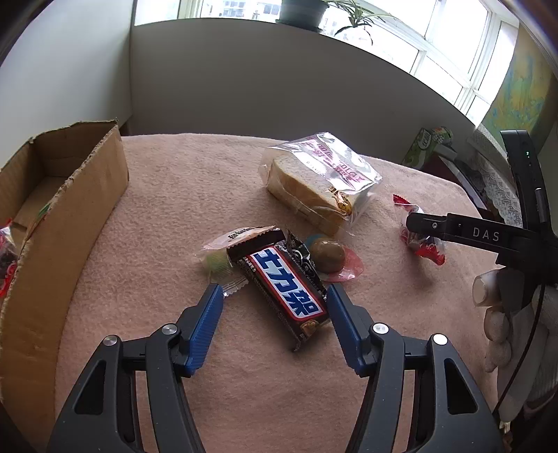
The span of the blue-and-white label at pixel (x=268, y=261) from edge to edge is 1.7 centimetres.
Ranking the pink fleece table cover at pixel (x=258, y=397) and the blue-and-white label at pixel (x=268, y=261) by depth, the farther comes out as the blue-and-white label.
